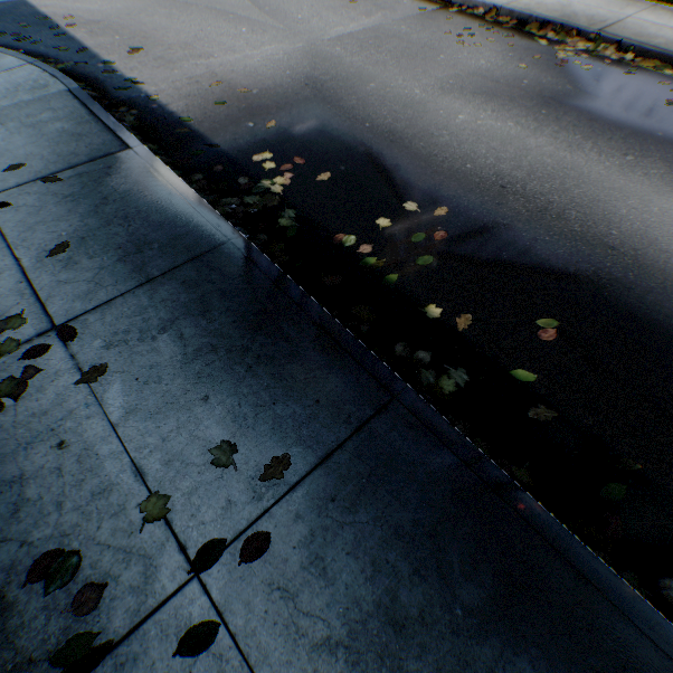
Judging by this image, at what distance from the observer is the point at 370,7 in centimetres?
740

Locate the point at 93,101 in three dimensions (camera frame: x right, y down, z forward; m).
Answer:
(-2.90, -2.81, 4.31)

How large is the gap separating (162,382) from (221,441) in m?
0.56

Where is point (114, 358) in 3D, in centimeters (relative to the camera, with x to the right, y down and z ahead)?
(-142, 14, 231)

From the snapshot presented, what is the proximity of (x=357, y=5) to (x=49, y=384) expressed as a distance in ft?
30.1

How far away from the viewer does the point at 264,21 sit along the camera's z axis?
264 inches

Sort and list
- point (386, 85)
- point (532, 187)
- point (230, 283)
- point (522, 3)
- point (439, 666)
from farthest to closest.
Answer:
point (522, 3) > point (386, 85) > point (532, 187) > point (230, 283) > point (439, 666)

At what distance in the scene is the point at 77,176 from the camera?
11.3ft

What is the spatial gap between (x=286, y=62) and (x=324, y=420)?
237 inches

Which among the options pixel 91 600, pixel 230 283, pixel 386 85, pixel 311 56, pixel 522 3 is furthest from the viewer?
pixel 522 3

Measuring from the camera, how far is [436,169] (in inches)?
157

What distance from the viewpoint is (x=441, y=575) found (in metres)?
1.67

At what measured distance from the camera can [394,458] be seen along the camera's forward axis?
6.48ft

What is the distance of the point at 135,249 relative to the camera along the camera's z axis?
2.88 metres

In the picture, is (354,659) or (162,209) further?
(162,209)

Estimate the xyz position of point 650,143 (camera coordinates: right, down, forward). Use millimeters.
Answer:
(3928, -2412, 4432)

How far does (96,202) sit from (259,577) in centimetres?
329

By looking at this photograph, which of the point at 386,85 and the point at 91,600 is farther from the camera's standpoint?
the point at 386,85

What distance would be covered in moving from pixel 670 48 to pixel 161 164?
8181mm

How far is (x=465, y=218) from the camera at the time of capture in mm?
3508

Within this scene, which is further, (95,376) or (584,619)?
(95,376)

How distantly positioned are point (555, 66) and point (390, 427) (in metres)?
7.00

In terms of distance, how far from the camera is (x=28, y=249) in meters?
2.85
